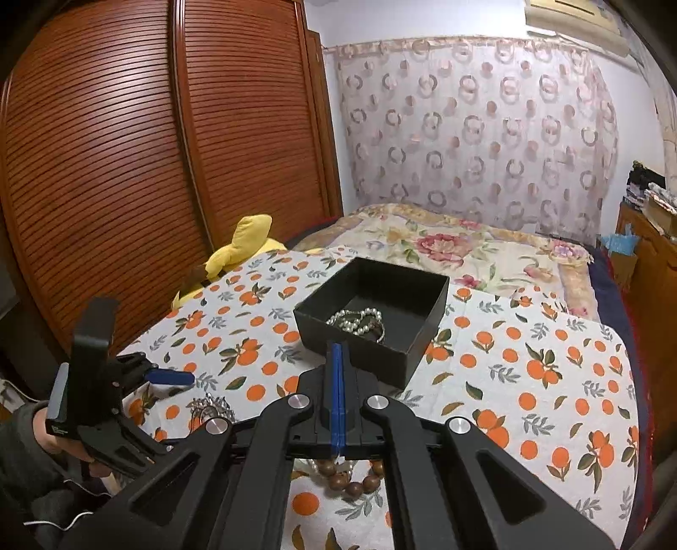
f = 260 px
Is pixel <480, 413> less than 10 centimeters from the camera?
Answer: Nope
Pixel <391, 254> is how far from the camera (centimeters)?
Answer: 104.6 centimeters
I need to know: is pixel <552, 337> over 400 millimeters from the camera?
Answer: Nope
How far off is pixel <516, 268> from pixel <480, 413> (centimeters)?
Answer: 90.9 centimeters
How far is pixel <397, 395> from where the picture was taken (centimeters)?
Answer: 22.6 centimeters
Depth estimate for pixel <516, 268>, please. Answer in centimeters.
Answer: 86.3 centimeters
